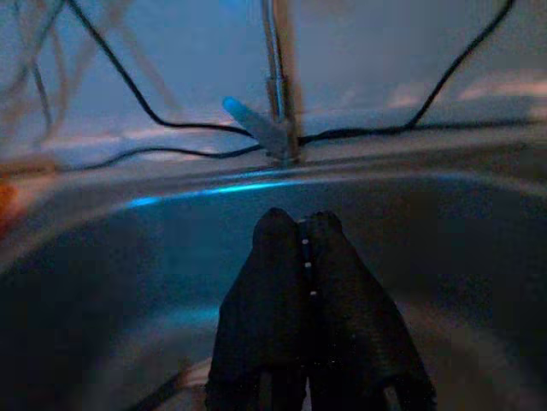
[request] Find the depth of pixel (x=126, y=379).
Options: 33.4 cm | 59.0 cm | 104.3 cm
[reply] 33.4 cm
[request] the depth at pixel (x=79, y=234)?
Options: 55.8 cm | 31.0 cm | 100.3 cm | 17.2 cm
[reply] 31.0 cm
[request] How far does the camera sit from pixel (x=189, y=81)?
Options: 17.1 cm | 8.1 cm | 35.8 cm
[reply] 35.8 cm
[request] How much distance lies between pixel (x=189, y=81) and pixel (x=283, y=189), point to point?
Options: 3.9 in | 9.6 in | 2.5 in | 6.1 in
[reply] 6.1 in
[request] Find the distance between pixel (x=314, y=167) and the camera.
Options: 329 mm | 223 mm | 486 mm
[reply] 329 mm
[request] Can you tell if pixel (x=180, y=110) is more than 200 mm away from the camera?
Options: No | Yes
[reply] Yes
